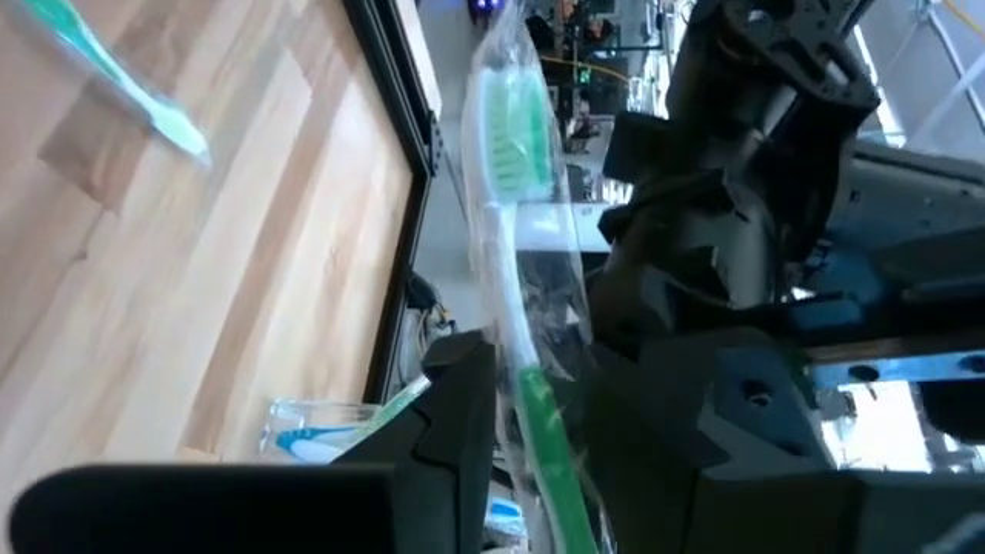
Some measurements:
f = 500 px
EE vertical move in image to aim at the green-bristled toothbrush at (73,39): Up.
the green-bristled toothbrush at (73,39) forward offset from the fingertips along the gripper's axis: 0.130 m.
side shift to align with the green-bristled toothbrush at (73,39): Left by 0.185 m.
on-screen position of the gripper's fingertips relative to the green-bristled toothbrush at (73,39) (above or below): Below.
